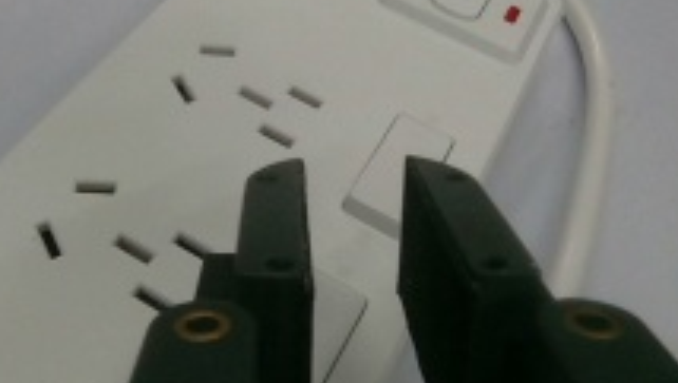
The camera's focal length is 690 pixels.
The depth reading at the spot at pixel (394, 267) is 13.5 cm.
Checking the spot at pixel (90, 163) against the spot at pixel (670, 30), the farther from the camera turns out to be the spot at pixel (670, 30).
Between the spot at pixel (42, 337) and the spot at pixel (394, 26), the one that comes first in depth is the spot at pixel (42, 337).
